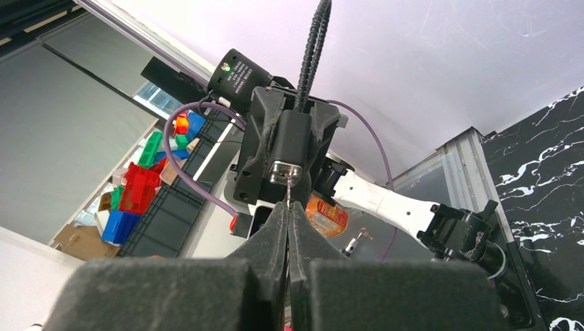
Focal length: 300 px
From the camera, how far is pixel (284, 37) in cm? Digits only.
60.7
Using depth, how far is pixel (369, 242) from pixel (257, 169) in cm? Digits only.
61.9
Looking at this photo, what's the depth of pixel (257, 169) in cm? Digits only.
22.0
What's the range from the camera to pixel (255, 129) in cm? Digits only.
23.1
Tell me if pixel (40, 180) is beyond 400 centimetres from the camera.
No.
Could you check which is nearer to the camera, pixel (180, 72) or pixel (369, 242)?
pixel (180, 72)
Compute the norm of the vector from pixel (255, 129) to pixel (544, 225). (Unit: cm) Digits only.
48.3
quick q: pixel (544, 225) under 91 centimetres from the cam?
Yes.
